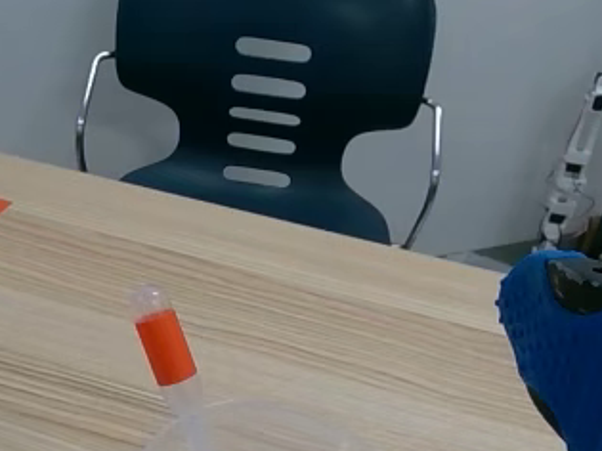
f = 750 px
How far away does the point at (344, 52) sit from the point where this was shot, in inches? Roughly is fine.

42

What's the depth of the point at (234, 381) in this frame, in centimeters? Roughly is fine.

38

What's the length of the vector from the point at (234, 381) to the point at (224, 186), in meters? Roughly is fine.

0.81

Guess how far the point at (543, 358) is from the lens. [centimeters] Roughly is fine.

10

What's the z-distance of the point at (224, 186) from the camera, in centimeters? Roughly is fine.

117

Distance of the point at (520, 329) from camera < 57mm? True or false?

false

